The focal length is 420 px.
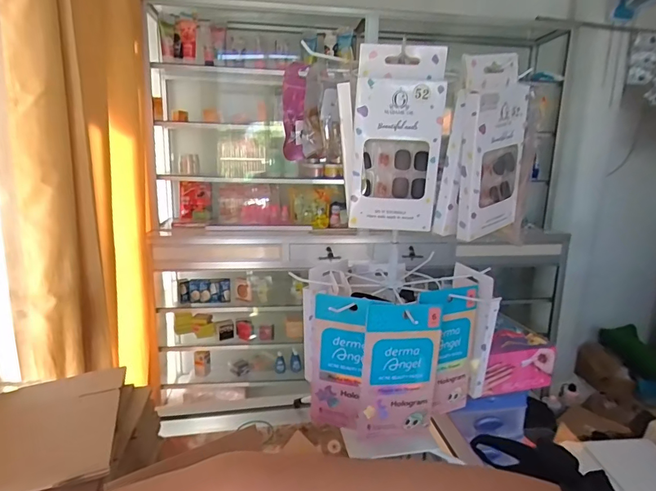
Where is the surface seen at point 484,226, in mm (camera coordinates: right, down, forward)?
(133, -16, 363)

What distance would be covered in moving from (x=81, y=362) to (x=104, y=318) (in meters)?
0.130

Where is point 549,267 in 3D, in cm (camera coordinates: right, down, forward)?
(102.3, 10.0, 196.1)

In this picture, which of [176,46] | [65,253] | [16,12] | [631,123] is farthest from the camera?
[631,123]

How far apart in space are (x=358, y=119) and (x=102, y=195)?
118.8 centimetres

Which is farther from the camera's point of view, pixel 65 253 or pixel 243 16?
pixel 243 16

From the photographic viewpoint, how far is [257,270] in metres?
1.848

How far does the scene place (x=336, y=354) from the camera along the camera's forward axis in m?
0.432

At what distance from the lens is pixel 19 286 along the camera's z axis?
1.023 meters

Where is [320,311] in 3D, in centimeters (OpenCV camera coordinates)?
(-0.8, 6.6, 42.6)

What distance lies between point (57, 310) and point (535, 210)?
202.4cm

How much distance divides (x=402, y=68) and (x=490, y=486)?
298mm

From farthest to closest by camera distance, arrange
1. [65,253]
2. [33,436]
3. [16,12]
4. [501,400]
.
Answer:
[65,253] > [16,12] > [501,400] > [33,436]

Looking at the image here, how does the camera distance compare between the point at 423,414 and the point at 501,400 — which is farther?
the point at 501,400

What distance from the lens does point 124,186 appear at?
4.606ft

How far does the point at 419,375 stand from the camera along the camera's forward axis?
0.422m

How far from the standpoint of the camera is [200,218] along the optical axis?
1.986 metres

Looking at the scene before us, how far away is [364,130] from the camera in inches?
13.16

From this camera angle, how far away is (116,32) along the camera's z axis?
1301mm

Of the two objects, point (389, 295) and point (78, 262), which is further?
point (78, 262)

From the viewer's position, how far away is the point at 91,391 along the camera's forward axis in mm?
473

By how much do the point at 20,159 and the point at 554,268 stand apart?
201.1 cm

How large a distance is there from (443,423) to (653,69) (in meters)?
2.544
